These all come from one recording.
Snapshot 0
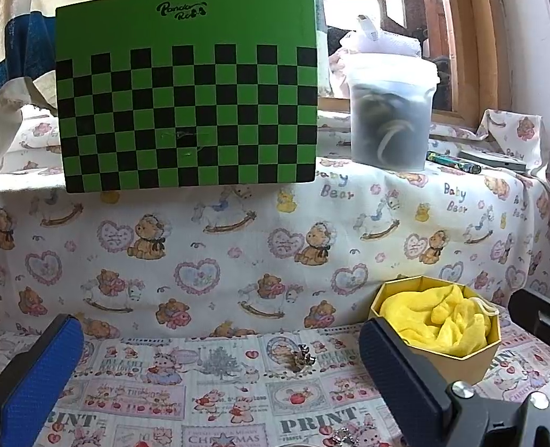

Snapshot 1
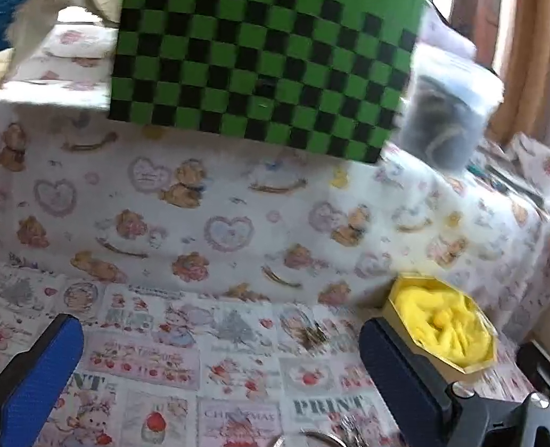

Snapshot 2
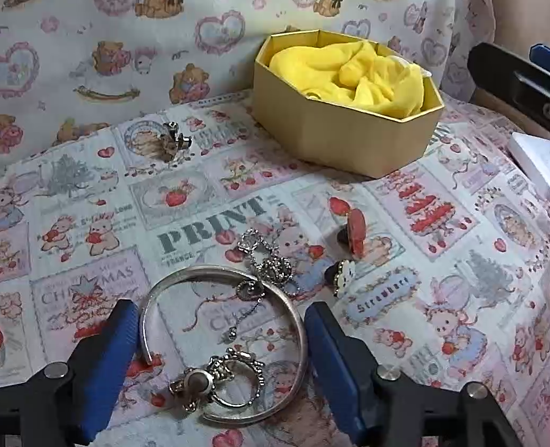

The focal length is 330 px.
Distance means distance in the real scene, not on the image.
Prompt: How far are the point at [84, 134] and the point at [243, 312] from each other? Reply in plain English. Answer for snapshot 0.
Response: The direct distance between the point at [84, 134] and the point at [243, 312] works out to 18.9 centimetres.

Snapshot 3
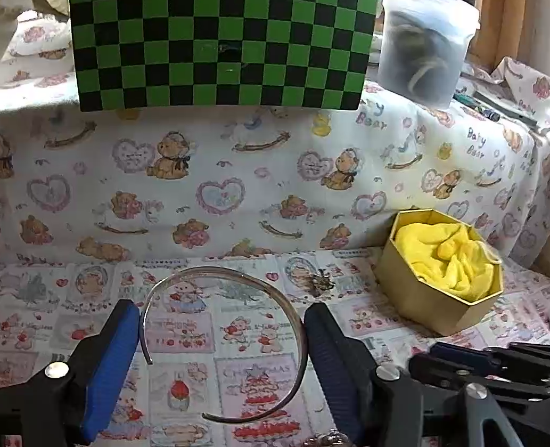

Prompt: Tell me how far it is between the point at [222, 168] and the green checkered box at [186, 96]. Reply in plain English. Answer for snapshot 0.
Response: distance from the point at [222, 168] to the green checkered box at [186, 96] is roughly 5.1 centimetres

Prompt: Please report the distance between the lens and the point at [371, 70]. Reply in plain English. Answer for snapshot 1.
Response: The scene depth at the point at [371, 70] is 17.1 centimetres.

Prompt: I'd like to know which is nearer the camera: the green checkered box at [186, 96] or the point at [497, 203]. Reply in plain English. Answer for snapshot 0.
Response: Out of the green checkered box at [186, 96] and the point at [497, 203], closest to the camera is the green checkered box at [186, 96].

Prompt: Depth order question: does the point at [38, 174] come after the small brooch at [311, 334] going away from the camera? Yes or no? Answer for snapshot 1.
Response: no

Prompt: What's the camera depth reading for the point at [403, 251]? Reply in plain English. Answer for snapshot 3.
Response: The point at [403, 251] sits 26.8 centimetres from the camera.

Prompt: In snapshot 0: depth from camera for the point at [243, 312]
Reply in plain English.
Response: The point at [243, 312] is at a depth of 27.2 centimetres.

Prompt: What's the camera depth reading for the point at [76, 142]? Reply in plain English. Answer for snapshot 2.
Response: The point at [76, 142] sits 17.0 centimetres from the camera.

